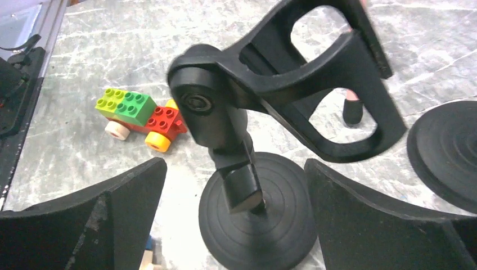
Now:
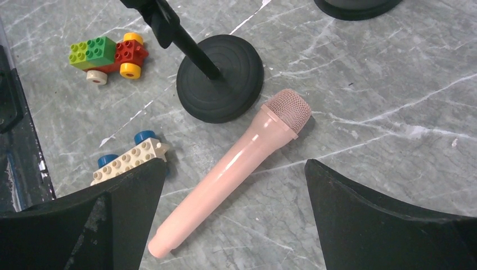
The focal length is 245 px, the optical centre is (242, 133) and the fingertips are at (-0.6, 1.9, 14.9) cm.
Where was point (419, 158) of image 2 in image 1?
out of view
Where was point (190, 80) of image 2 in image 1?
[221, 203]
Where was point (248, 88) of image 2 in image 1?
[296, 249]
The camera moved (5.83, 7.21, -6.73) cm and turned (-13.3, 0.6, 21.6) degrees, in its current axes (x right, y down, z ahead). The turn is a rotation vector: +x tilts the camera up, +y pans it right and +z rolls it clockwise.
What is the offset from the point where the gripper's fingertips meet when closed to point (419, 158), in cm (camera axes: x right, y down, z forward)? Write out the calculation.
In image 1: out of view, so can't triangulate
Estimated depth ≈ 22.9 cm
Right of the camera ≈ 16.7 cm
Down from the camera ≈ 2.3 cm
From the fingertips = (right, down, depth) − fingertips = (16.7, 2.3, 22.9) − (-0.6, 1.9, 14.9) = (17.3, 0.4, 8.0) cm
Is that point where the fingertips would close? no
